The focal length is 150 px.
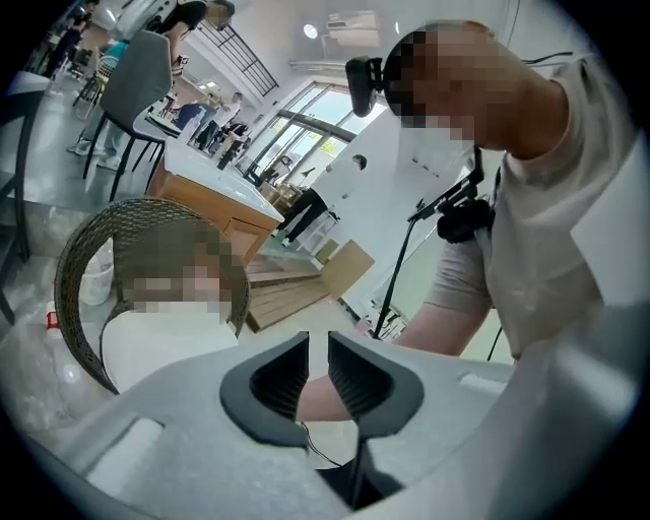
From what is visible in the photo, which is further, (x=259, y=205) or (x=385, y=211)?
(x=385, y=211)

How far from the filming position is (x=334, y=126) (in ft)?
11.407

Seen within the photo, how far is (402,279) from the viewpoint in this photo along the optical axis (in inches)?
105.23

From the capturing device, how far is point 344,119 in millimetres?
3420

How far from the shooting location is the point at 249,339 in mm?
946

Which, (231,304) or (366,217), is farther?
(366,217)

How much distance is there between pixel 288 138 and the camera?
401.9cm

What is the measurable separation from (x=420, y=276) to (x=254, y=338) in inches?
111.55

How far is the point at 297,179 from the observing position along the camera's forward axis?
3.774 meters

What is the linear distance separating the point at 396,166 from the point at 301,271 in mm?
2712

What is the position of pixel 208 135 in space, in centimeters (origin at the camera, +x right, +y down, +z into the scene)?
(-247.4, -267.1, 232.9)

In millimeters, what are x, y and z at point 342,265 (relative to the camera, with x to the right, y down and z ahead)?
(374, 139, 2818)

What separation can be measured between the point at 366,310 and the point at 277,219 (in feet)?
7.874

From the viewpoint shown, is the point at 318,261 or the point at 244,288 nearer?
the point at 244,288

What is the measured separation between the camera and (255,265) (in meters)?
1.380

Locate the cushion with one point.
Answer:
(153,346)

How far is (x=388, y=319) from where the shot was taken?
258.0cm

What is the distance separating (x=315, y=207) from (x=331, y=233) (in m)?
1.017
